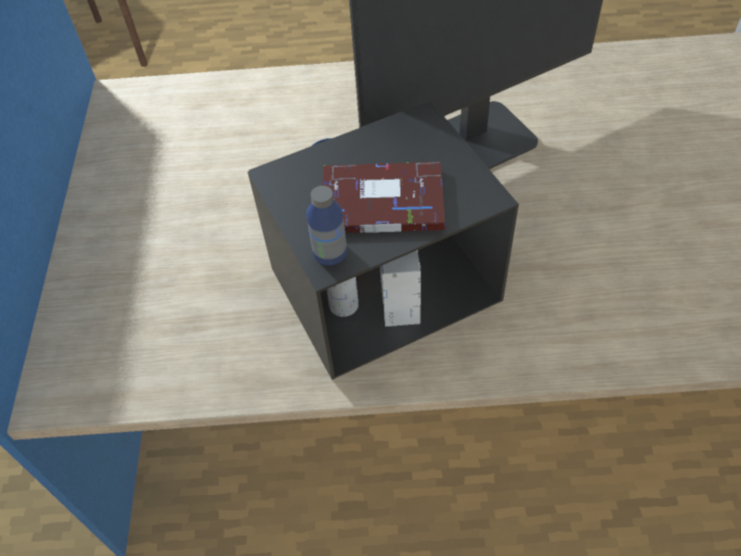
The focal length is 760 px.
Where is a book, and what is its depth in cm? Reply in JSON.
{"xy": [388, 195], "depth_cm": 118.7}
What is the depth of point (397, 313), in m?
1.339
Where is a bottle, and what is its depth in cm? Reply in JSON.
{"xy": [326, 227], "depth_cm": 106.3}
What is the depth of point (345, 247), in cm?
112.7
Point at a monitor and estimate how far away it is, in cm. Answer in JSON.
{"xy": [464, 60], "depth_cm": 144.4}
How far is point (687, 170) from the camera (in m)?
1.570
